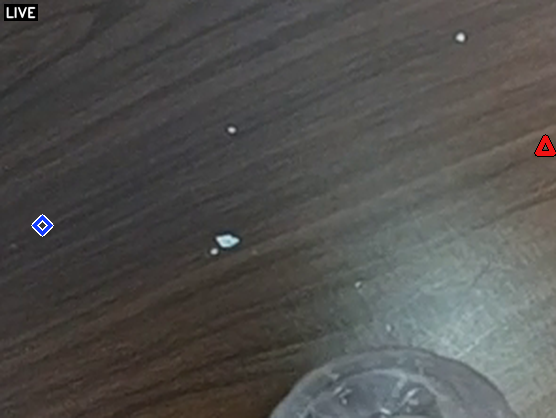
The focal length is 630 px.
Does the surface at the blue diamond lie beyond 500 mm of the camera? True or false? False.
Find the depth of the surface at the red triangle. Roughly 254 mm.
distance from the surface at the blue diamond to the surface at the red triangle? Roughly 219 mm.
